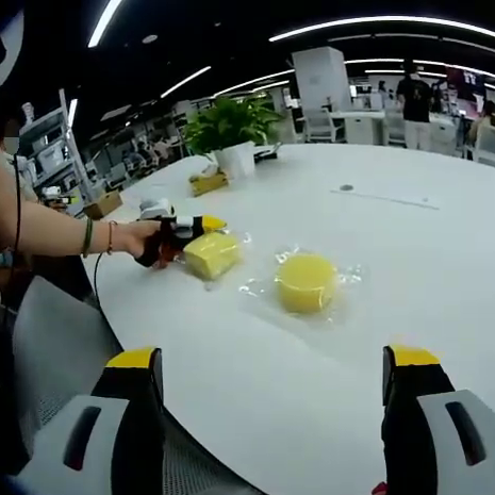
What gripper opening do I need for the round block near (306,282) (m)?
0.076 m
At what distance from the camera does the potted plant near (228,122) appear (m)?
0.655 m
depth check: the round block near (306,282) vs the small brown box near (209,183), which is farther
the small brown box
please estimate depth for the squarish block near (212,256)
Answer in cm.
35.3 cm
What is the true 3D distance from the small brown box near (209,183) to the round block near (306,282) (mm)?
605 mm
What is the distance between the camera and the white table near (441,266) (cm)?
27.6 cm
